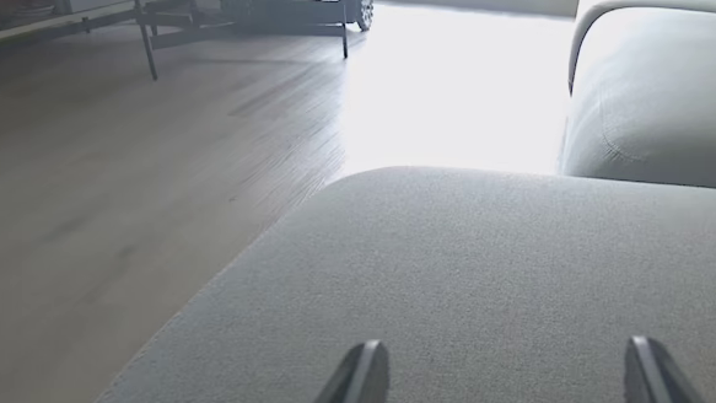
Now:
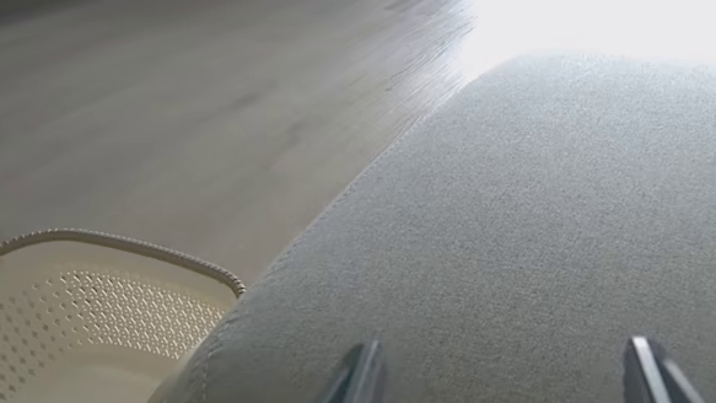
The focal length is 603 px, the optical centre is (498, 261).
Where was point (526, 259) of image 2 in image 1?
out of view
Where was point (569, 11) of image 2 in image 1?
[416, 106]
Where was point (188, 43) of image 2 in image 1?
[3, 168]
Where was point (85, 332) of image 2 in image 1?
out of view
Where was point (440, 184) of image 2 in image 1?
[214, 370]
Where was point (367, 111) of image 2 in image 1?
[207, 227]
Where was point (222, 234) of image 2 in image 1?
[37, 388]
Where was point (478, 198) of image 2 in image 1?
[254, 384]
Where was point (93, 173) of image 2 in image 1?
out of view
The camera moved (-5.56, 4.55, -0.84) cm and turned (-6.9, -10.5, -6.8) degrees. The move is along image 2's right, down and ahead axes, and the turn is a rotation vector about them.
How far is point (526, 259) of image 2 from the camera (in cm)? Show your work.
In image 1: out of view, so can't triangulate
Estimated depth ≈ 27.6 cm
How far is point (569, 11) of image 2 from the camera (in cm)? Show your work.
In image 1: (416, 106)
Lens distortion: small
With the camera's turn undone = (416, 106) rotated by (6.9, 10.5, 6.8) degrees = (550, 24)
Disparity in x = 550 − 569 = -19 px
Pixels from centre = 550 − 498 = 52 px
Depth = (focal length × move right − pixels from centre × move ahead) ÷ disparity = (603 × (-5.56) − 52 × (-0.84)) ÷ (-19) = (-3352.68 − (-43.68)) ÷ (-19) = -3309 ÷ (-19) = 174.2 cm
